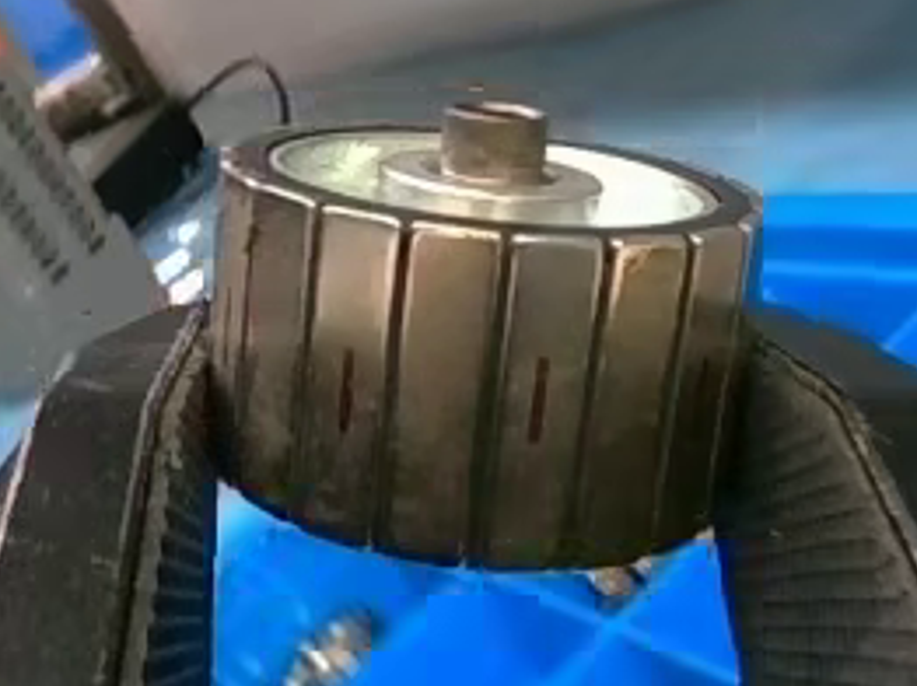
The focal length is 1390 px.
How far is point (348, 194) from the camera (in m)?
0.085
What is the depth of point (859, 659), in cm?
6.9
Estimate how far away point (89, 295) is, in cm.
75.8
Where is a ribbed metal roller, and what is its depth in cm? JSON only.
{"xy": [474, 316], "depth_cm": 7.9}
